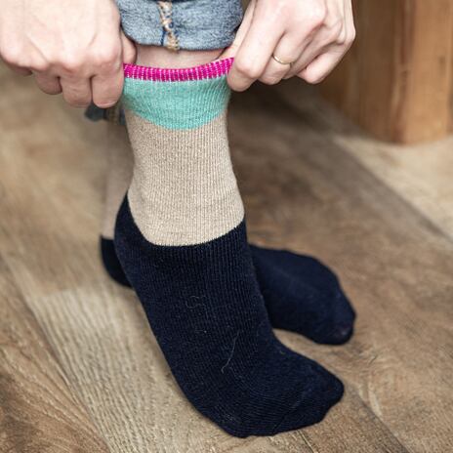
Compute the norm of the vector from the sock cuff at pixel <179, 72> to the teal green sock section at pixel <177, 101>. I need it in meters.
0.025

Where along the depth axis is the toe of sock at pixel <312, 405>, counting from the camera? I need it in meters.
1.162

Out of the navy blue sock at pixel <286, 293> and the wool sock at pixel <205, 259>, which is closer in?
wool sock

